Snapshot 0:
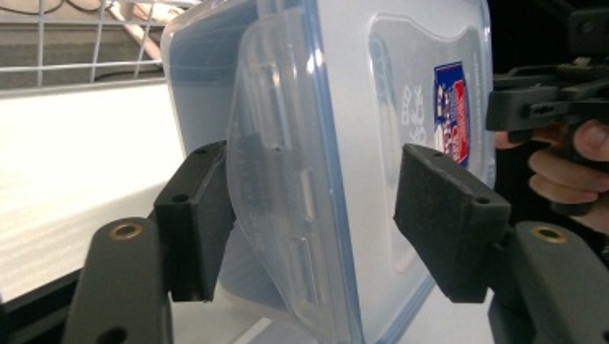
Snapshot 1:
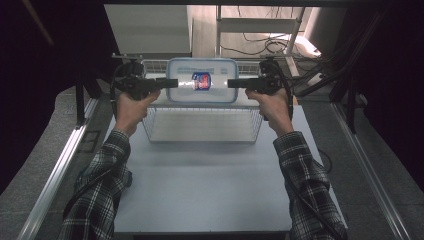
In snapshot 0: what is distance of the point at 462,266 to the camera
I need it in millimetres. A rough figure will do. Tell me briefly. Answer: The point at 462,266 has a depth from the camera of 86mm.
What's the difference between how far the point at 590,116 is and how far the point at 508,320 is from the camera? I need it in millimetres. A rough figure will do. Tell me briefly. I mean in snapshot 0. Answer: The point at 590,116 sits deeper in the scene than the point at 508,320, by 146mm.
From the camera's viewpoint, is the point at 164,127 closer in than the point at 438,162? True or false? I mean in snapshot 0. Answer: False
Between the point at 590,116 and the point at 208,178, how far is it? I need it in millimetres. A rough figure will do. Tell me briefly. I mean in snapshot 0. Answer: The vector from the point at 208,178 to the point at 590,116 has a length of 238mm.
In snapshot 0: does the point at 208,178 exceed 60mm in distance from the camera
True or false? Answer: True
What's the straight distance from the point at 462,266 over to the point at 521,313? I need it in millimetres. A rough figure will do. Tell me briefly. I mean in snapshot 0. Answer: A string stretched from the point at 462,266 to the point at 521,313 would measure 17mm.
